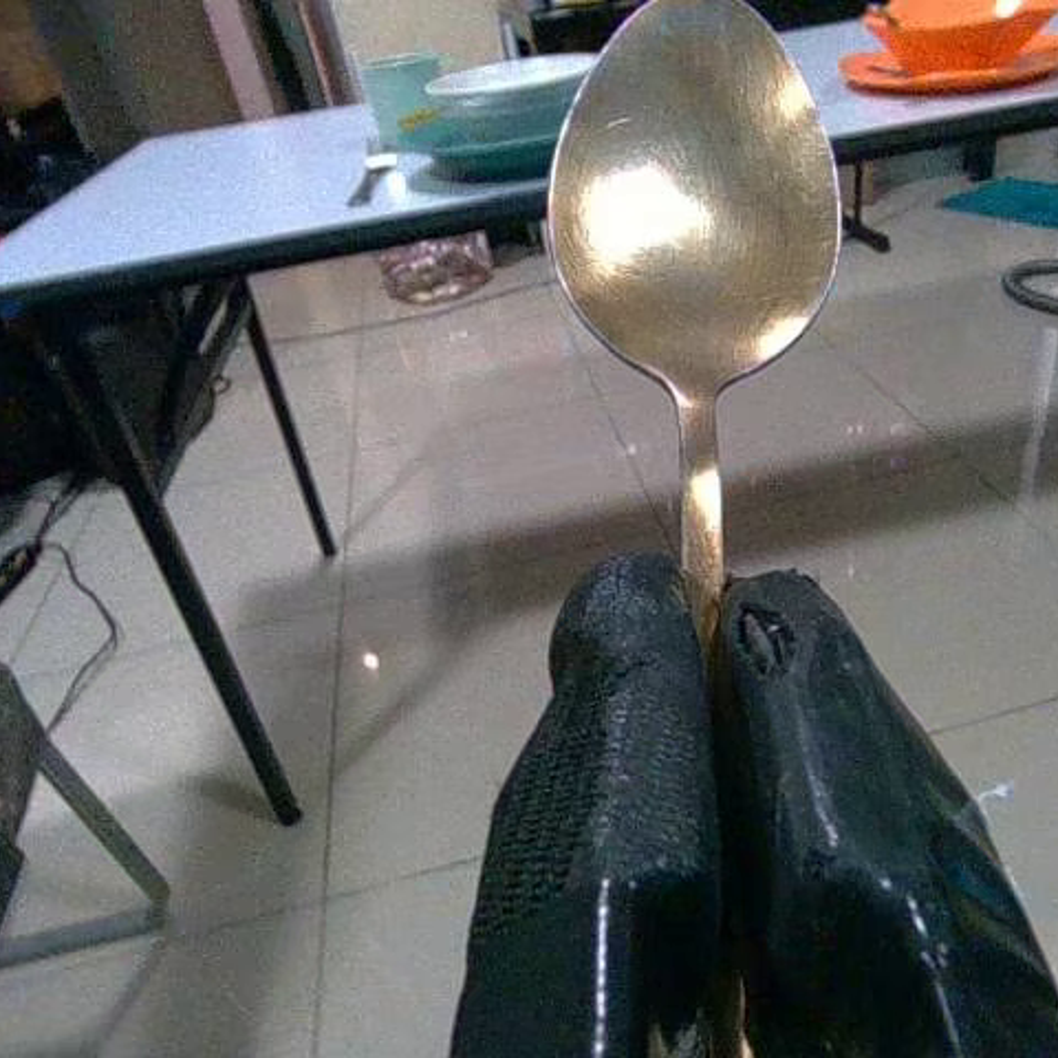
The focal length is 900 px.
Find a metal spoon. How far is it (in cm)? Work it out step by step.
Pixel: (691, 201)
Opposite edges: (609, 349), (835, 257)
Size in pixels = sqrt((835 - 609)^2 + (349 - 257)^2) = 244 px
Actual size: about 3.2 cm
Depth = focal length * actual size / size in pixels = 900 * 3.2 / 244 = 11.8 cm
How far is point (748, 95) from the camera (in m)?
0.12
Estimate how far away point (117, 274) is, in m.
0.64
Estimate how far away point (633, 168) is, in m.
0.12
